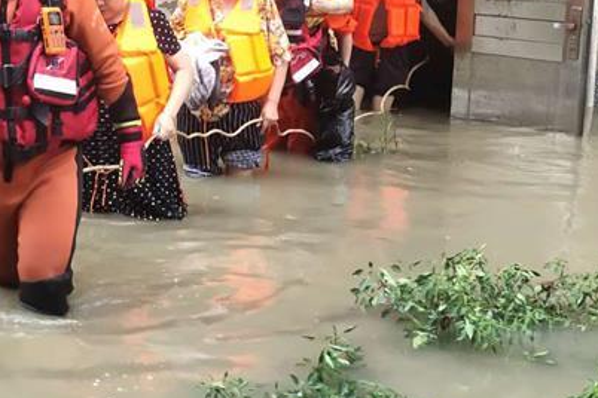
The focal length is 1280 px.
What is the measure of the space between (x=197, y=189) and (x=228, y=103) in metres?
0.53

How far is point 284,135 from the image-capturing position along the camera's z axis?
8563 millimetres

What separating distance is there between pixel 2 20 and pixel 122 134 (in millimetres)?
701

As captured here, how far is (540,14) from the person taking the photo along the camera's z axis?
31.2ft

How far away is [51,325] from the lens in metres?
4.98

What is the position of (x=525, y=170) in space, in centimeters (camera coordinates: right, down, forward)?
(146, -19, 827)

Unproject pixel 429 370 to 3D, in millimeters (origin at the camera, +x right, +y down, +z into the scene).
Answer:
(477, 630, 4710)

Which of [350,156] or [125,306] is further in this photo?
[350,156]

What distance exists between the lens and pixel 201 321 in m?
5.13

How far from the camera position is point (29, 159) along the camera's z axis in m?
4.84

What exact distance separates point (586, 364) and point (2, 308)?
90.4 inches

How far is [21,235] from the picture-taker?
4.96 m

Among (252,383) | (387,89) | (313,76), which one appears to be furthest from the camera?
(387,89)

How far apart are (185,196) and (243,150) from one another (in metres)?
0.66

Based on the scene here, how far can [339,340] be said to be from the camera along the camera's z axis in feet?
15.8

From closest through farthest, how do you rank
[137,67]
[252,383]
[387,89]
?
[252,383] < [137,67] < [387,89]

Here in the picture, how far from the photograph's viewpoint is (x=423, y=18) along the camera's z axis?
983cm

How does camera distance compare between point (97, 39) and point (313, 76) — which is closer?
point (97, 39)

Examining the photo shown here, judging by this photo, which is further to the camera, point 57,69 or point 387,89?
point 387,89

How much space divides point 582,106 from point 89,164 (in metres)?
4.30

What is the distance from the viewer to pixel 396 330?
509 cm

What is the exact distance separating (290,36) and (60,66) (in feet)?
11.2

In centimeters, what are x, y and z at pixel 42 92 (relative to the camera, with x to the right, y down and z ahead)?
(-94, -39, 468)
